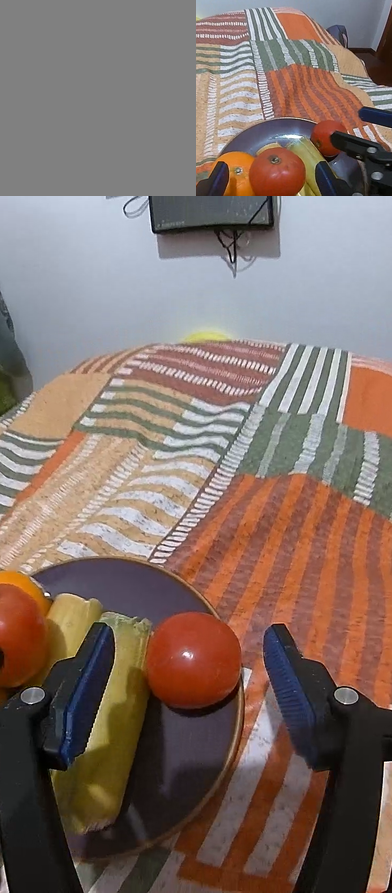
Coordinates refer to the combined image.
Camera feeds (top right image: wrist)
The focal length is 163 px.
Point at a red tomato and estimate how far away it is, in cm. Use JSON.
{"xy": [276, 175], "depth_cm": 12.3}
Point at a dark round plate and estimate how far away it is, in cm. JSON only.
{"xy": [246, 137], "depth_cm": 22.0}
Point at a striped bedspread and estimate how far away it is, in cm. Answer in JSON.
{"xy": [219, 83], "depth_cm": 30.5}
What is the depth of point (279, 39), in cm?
38.9
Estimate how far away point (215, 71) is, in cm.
31.9
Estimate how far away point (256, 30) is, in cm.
40.3
